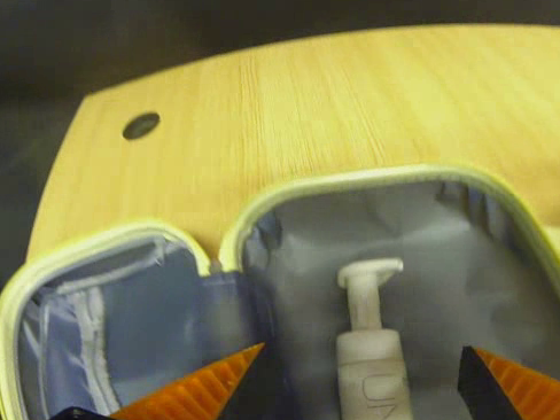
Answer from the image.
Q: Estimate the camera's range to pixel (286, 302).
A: 0.285m
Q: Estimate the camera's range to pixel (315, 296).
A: 0.285m
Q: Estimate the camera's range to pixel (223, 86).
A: 0.506m
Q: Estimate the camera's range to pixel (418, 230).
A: 0.289m
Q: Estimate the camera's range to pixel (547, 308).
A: 0.193m
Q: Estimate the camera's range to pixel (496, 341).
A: 0.216m
